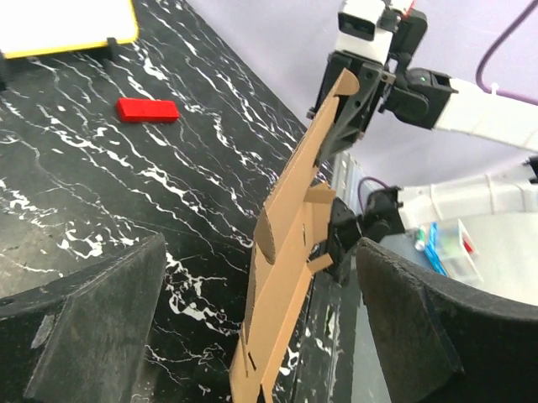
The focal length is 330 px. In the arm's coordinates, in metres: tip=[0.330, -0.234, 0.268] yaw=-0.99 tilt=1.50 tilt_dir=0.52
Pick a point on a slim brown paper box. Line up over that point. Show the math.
Slim brown paper box: at (271, 291)
Going straight down, the gripper lands at: (78, 337)
Error right in the image ~ 0.167 m
Error up in the image ~ 0.064 m
Image right, in the arm's axes = (cos(yaw), sin(yaw)) = (cos(-0.99), sin(-0.99)) = (0.549, -0.836)
Image up, in the arm's axes = (-sin(yaw), cos(yaw)) = (0.836, 0.549)
Move = error right * image right + error up * image up = 0.167 * (0.549, -0.836) + 0.064 * (0.836, 0.549) = (0.145, -0.104) m
New position = tip + move = (0.330, -0.234) + (0.145, -0.104) = (0.475, -0.338) m
Distance to move = sqrt(0.145**2 + (-0.104)**2) = 0.178 m
Already lined up (within 0.02 m)? 0.178 >= 0.02, so no
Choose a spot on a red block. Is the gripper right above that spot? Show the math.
Red block: at (133, 111)
Going straight down, the gripper lands at: (78, 337)
Error right in the image ~ -0.024 m, ignoring height (the point only appears right of the landing spot because of the viewpoint)
Error up in the image ~ 0.279 m
Image right, in the arm's axes = (cos(yaw), sin(yaw)) = (cos(-0.99), sin(-0.99)) = (0.549, -0.836)
Image up, in the arm's axes = (-sin(yaw), cos(yaw)) = (0.836, 0.549)
Move = error right * image right + error up * image up = -0.024 * (0.549, -0.836) + 0.279 * (0.836, 0.549) = (0.220, 0.173) m
New position = tip + move = (0.330, -0.234) + (0.220, 0.173) = (0.550, -0.061) m
Distance to move = sqrt(0.220**2 + 0.173**2) = 0.280 m
Lined up (within 0.02 m)? 0.280 >= 0.02, so no
